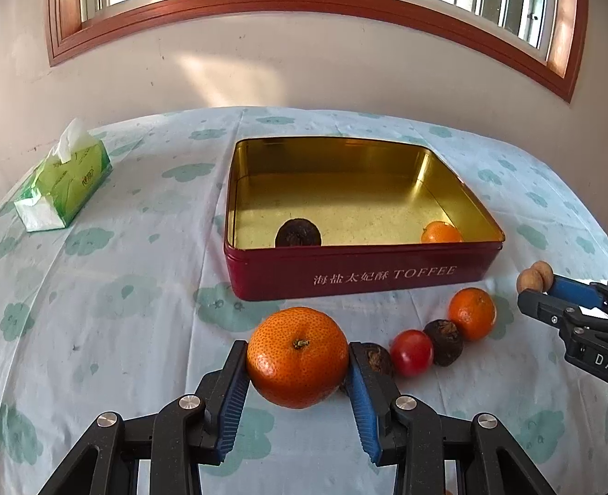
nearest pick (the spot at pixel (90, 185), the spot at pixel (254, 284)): the spot at pixel (254, 284)
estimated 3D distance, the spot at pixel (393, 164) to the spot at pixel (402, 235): 4.6 in
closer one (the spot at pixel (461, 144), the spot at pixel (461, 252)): the spot at pixel (461, 252)
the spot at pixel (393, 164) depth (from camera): 13.3 in
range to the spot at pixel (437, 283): 8.8 in
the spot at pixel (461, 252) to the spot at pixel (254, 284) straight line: 6.3 in
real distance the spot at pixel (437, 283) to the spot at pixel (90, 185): 16.5 in
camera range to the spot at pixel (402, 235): 10.6 in
